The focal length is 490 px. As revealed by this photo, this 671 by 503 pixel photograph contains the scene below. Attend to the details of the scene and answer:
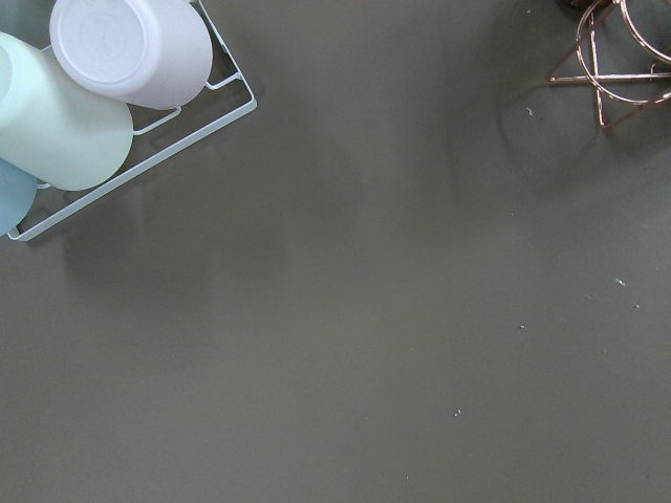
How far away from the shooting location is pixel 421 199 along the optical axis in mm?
400

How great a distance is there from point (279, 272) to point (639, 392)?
0.986 feet

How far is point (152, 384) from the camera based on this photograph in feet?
1.290

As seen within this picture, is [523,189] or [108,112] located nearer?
[108,112]

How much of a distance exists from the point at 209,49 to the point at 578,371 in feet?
1.192

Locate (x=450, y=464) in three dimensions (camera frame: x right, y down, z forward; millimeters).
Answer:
(89, 165, 382)

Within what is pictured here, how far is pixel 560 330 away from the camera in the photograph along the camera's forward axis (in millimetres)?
388

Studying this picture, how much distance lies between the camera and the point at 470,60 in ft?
1.340

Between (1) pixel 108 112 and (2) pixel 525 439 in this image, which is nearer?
(1) pixel 108 112

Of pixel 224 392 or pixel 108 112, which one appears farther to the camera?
pixel 224 392

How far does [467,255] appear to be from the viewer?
39.5cm

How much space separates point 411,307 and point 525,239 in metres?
0.108

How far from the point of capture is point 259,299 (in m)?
0.397

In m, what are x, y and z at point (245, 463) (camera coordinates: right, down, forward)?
(-0.071, 0.166, 0.386)

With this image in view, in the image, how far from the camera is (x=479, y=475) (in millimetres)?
381

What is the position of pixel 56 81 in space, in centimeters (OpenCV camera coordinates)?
(-15.0, -9.3, 26.0)

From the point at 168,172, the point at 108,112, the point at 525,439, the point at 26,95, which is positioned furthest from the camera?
the point at 168,172

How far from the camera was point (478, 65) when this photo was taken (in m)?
0.408

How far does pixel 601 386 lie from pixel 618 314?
0.058 m

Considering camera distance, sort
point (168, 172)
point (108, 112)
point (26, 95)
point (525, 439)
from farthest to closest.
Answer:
point (168, 172) > point (525, 439) > point (108, 112) > point (26, 95)

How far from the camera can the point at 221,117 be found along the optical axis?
1.311 feet

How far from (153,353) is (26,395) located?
109mm

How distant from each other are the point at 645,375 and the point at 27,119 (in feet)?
1.502
